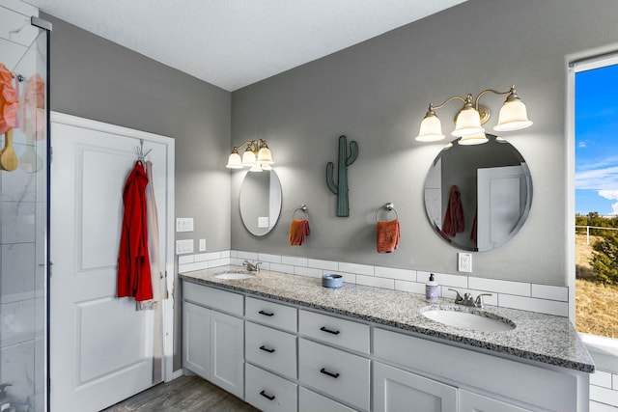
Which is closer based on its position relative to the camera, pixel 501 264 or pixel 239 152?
pixel 501 264

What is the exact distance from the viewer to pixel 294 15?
2.03 metres

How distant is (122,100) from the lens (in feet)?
7.79

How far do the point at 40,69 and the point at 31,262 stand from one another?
627 mm

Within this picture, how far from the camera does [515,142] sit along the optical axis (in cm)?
174

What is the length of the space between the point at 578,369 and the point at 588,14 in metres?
1.69

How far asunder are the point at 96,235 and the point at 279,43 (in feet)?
6.46

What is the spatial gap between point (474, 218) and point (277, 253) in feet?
5.39

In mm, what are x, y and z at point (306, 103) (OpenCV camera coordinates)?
(-21, -883, 2646)

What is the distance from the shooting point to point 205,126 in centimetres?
299

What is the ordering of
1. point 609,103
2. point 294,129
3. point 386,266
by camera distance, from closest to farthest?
point 609,103 < point 386,266 < point 294,129

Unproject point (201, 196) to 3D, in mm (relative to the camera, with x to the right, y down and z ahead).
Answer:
(-1028, -92, 2928)

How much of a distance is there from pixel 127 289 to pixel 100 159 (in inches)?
39.0

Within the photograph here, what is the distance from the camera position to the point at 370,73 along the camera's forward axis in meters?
2.28

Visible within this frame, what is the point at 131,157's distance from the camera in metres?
2.43

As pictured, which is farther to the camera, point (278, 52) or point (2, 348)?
point (278, 52)

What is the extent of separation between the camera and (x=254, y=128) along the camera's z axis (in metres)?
3.03

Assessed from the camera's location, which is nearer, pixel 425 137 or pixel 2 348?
pixel 2 348

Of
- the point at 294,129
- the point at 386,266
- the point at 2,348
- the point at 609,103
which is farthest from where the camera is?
the point at 294,129

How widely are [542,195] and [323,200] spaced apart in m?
1.44

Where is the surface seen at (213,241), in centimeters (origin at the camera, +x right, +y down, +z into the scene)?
(-94, 35, 302)

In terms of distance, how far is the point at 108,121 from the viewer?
2285 mm

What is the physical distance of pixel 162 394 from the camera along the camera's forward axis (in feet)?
7.93
